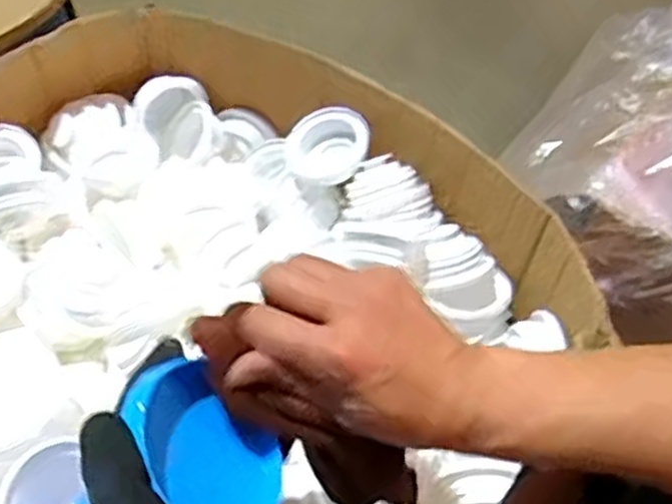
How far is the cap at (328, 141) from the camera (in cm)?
66.9
